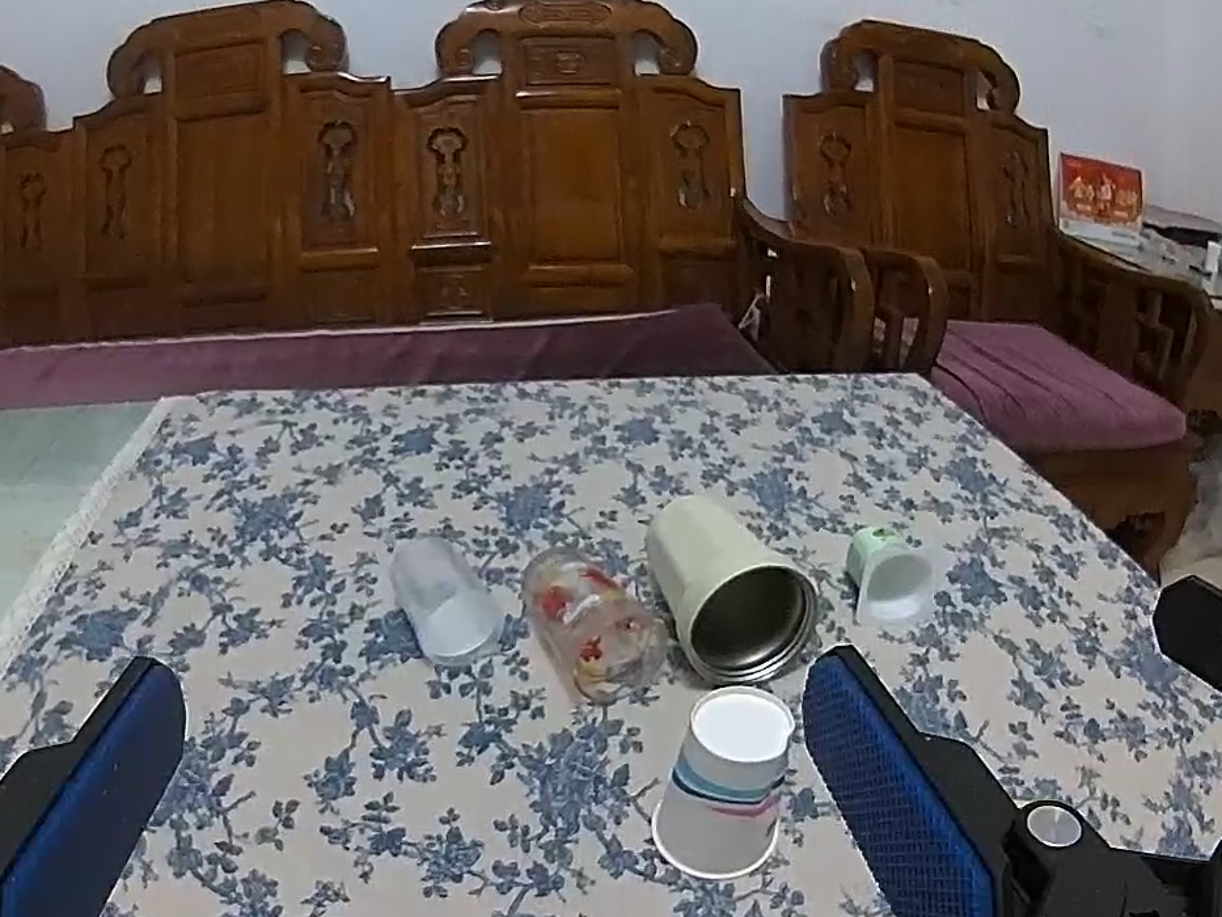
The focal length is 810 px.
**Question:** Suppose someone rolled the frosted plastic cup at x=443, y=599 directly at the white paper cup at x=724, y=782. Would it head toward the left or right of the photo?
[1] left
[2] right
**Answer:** [2]

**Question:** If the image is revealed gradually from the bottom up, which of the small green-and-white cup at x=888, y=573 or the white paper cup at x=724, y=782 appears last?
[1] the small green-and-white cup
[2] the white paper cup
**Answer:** [1]

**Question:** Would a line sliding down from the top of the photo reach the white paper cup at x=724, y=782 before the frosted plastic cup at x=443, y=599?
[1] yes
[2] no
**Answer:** [2]

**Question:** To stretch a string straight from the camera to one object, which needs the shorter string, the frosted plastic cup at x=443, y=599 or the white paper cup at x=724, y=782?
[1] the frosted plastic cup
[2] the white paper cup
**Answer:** [2]

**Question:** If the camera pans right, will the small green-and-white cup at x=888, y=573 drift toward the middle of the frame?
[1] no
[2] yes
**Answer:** [2]

